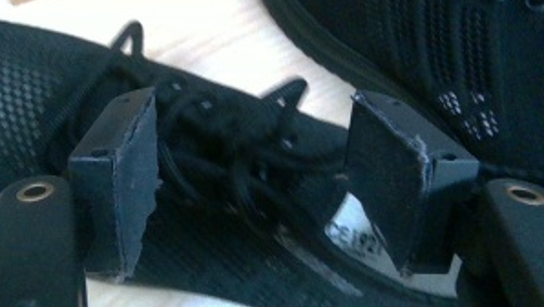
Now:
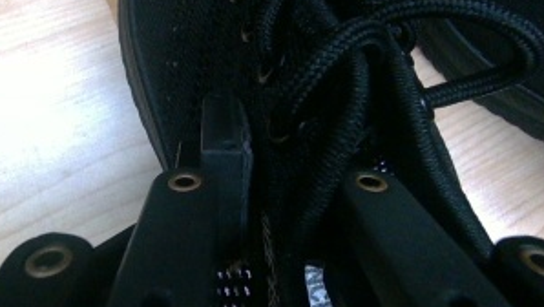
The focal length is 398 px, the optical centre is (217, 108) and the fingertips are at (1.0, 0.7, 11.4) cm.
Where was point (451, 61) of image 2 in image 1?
[294, 25]
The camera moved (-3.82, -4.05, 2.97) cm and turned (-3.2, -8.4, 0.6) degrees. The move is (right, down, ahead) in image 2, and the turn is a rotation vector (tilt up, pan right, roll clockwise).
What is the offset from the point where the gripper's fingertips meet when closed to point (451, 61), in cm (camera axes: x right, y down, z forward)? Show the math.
Same point in image 1: (294, 25)
Lens distortion: small
With the camera's turn undone = (294, 25) rotated by (3.2, 8.4, -0.6) degrees = (357, -4)
Shift in x = 357 - 451 = -94 px
Pixels from centre = 357 - 217 = 140 px
Depth = (focal length · move right - pixels from centre · move ahead) / shift = (398 · (-3.82) - 140 · 2.97) / (-94) = (-1520.36 - 415.8) / (-94) = -1936.16 / (-94) = 20.6 cm
Right of the camera ≈ 12.3 cm
Down from the camera ≈ -2.5 cm
Offset = (right, down, depth) - fingertips = (12.3, -2.5, 20.6) - (1.0, 0.7, 11.4) = (11.3, -3.2, 9.2) cm
Between the fingers? no
